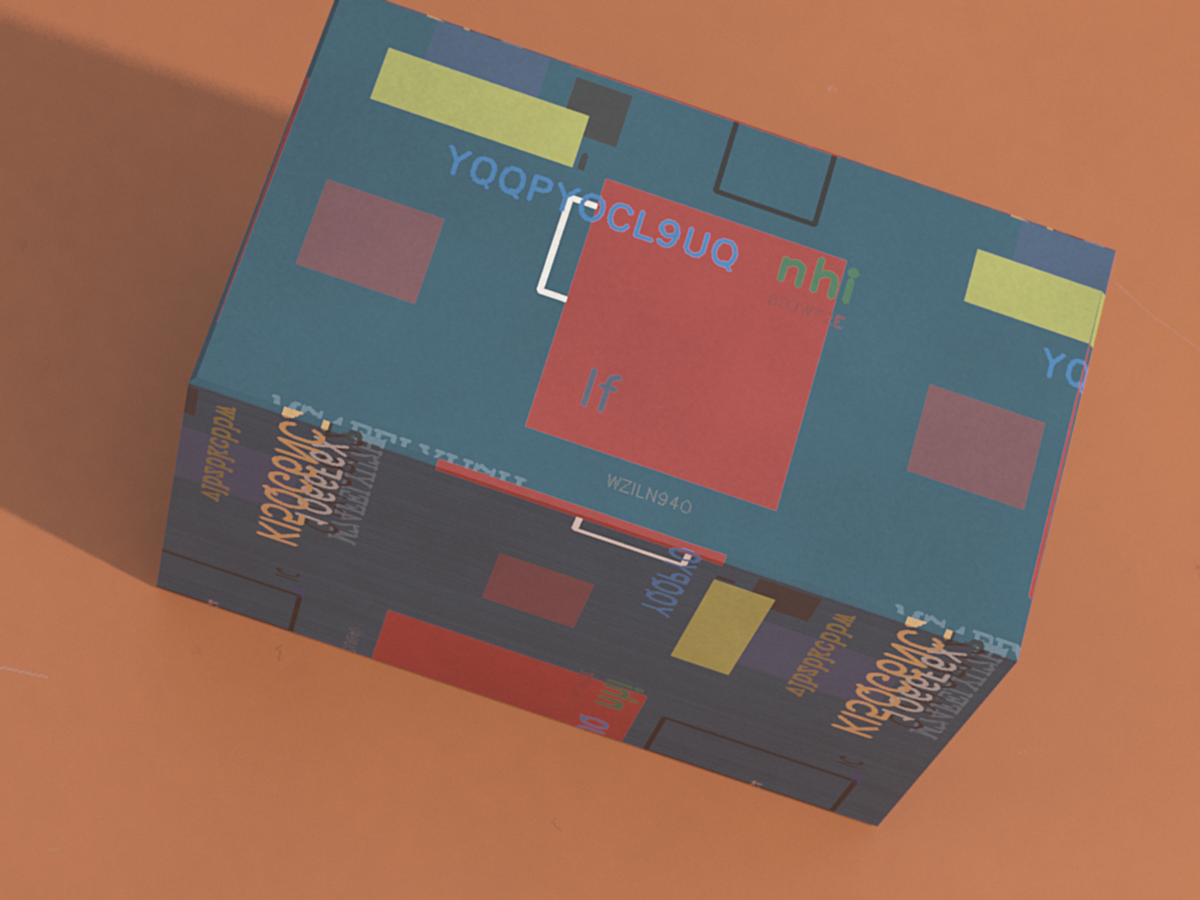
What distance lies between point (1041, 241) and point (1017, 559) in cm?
5.0

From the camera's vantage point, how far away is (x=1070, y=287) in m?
0.469

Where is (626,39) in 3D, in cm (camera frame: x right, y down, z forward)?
(0.5, -7.1, 56.3)

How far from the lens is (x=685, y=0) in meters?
0.568

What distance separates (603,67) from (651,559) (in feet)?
0.452

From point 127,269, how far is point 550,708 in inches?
3.93

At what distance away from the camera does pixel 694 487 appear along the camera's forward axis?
44.6 centimetres

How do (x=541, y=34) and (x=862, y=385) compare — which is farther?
(x=541, y=34)

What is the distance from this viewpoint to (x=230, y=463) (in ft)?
1.504

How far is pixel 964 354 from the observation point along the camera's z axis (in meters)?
0.462

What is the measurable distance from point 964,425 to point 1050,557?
86 mm

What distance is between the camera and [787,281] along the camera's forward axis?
18.16 inches

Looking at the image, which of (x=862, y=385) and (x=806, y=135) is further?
(x=806, y=135)

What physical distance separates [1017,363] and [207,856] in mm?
142

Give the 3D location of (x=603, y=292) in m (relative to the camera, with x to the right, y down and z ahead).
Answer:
(0.000, -0.022, 0.455)

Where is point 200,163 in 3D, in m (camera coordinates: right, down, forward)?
(-0.066, -0.047, 0.539)

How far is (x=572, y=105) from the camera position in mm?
467

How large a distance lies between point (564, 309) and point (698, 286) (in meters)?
0.020

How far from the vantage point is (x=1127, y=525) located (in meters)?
0.542

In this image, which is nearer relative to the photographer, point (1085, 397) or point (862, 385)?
point (862, 385)

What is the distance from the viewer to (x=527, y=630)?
48.2cm
